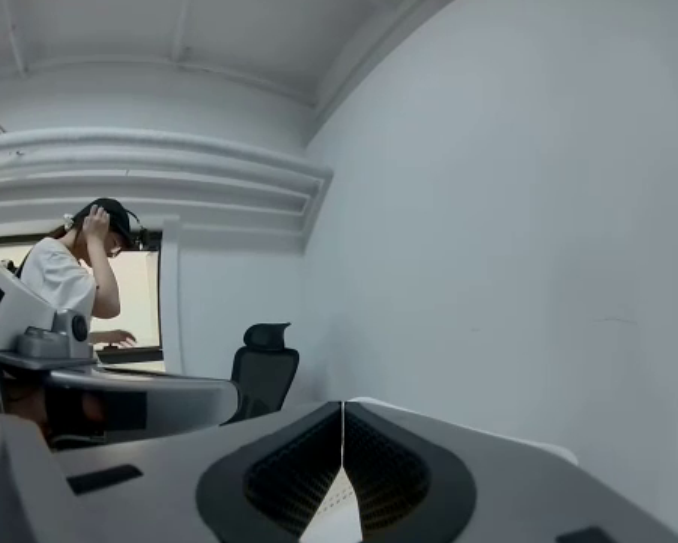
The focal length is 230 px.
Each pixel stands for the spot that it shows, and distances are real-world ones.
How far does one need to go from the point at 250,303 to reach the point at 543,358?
5.363 feet

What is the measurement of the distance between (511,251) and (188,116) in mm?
2192

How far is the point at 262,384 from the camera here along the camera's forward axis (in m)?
1.102

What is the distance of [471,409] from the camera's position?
0.672 meters

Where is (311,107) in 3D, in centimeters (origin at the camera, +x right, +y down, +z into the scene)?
(-27.5, -164.2, 203.1)

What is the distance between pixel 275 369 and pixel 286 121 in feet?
6.642

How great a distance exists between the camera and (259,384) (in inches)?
43.91

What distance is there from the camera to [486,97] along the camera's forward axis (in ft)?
2.139

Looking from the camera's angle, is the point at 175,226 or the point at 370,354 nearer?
the point at 370,354

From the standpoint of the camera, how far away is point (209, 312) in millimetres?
1409

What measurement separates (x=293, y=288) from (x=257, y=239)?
1.504ft

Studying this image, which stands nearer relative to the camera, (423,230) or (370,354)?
(423,230)

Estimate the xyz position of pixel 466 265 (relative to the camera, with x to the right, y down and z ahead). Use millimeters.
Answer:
(454, -26, 745)

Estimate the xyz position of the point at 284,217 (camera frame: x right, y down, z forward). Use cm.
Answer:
(-43.6, -43.8, 180.1)

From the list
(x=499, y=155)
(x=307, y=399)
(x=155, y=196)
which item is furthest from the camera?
(x=307, y=399)

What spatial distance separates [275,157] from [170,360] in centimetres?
141.1

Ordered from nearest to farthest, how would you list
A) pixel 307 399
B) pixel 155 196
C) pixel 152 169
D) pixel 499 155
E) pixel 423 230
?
pixel 499 155 → pixel 423 230 → pixel 152 169 → pixel 155 196 → pixel 307 399

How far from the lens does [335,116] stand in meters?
1.511

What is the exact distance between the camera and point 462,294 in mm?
755

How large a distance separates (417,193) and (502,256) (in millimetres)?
454

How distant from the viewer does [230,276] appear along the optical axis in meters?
1.523

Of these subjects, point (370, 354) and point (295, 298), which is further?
point (295, 298)

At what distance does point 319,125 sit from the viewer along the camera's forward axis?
75.17 inches
